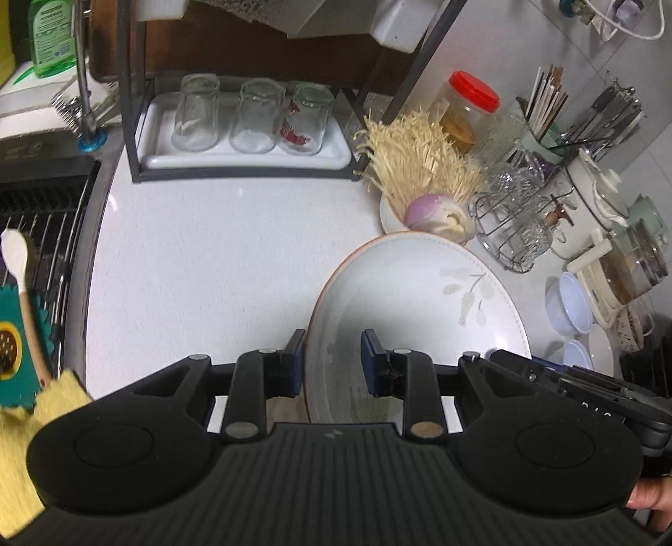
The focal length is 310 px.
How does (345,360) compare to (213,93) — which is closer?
(345,360)

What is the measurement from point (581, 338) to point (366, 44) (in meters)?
0.57

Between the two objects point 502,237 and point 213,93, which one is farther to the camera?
point 502,237

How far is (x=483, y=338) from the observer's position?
0.21m

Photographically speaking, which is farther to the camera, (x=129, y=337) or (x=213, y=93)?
(x=213, y=93)

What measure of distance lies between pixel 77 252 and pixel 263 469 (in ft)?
1.03

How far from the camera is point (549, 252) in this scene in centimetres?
54.6

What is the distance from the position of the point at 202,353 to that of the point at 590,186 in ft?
2.17

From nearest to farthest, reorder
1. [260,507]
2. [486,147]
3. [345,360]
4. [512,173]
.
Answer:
[260,507], [345,360], [512,173], [486,147]

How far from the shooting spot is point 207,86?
11.65 inches

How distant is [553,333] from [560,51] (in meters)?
0.54

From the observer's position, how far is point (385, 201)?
1.084 feet

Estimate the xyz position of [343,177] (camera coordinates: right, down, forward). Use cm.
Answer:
(1.2, -11.5, 40.8)

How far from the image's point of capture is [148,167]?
0.29m

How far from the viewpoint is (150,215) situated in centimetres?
28.6

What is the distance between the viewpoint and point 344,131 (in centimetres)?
43.9

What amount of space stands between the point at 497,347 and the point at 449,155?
233 millimetres

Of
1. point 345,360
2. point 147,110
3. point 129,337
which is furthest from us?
point 147,110

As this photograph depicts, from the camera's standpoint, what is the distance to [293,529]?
35 millimetres

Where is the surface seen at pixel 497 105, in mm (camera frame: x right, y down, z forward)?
(261, -254, 408)

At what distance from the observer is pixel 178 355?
23.6 centimetres

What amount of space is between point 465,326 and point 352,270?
0.347ft

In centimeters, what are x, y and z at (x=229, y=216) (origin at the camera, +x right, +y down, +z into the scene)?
(-11.2, -5.1, 32.1)
